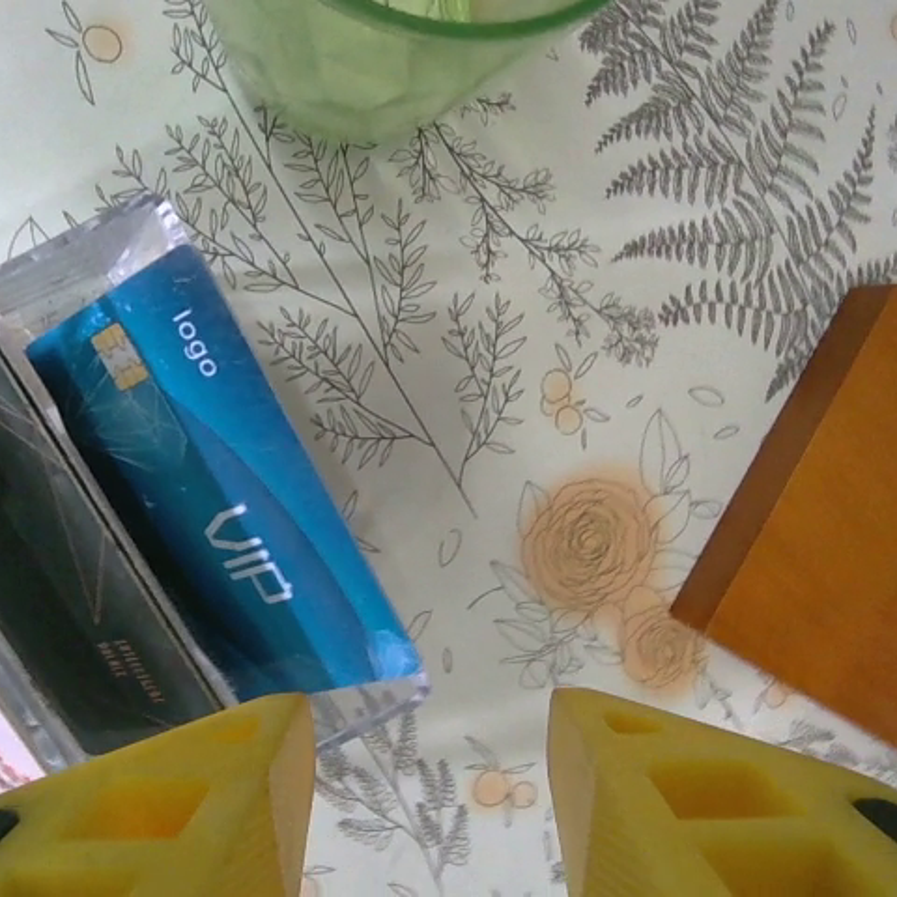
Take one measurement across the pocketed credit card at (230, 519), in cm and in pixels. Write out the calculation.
True size ≈ 8.4 cm
Edge pixels: (108, 296), (323, 689)
Size in the image = √((323 - 108)² + (689 - 296)²) = 448 px
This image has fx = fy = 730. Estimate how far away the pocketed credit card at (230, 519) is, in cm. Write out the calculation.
Distance = focal length × true size / size in the image = 730 × 8.4 / 448 = 13.7 cm
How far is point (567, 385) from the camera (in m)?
0.21
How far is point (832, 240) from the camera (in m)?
0.23
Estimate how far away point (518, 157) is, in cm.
19.8
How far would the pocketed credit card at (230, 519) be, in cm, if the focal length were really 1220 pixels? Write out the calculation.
Distance = focal length × true size / size in the image = 1220 × 8.4 / 448 = 22.9 cm
